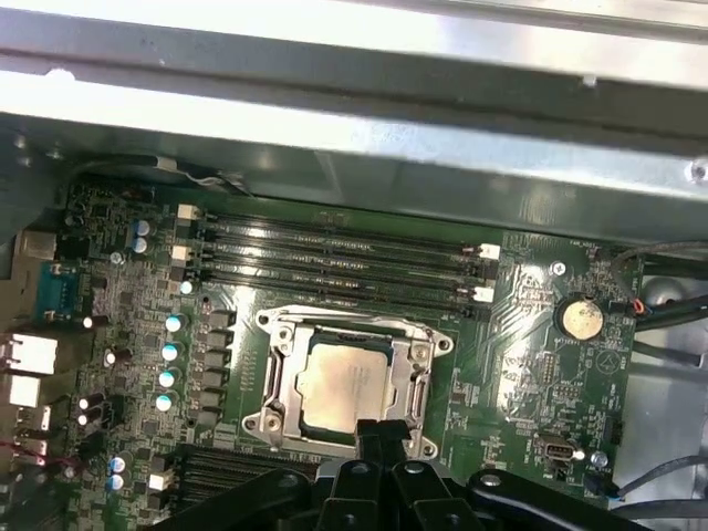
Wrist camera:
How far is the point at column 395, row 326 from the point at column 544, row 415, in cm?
9.1

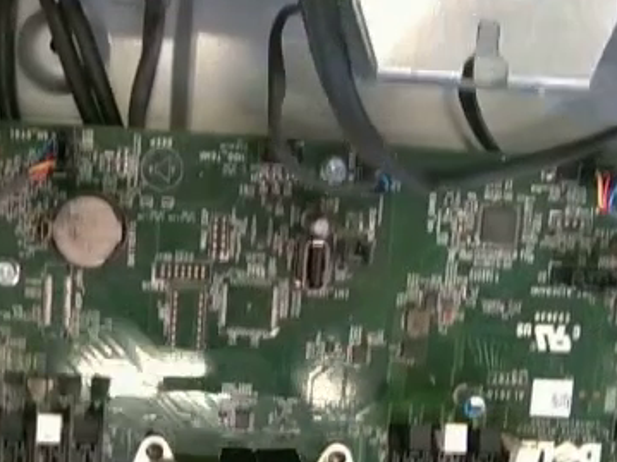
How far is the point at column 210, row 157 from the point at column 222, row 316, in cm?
4.8

